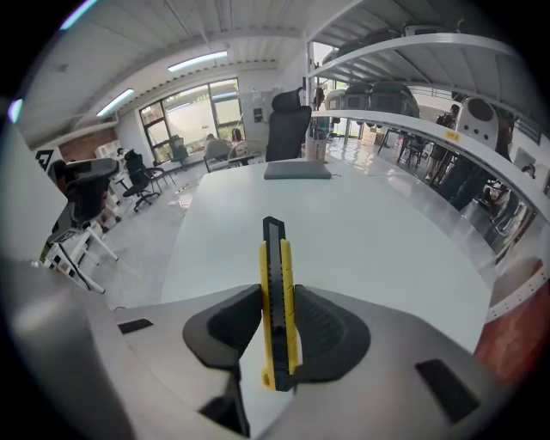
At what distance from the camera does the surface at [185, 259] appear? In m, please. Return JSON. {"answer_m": 0.208}
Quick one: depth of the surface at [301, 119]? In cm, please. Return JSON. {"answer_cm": 77.5}
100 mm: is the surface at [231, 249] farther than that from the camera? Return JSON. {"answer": true}
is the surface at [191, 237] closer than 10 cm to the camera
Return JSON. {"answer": false}
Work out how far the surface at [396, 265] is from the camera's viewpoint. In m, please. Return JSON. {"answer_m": 0.172}
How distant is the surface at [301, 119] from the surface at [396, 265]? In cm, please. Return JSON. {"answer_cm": 100.8}
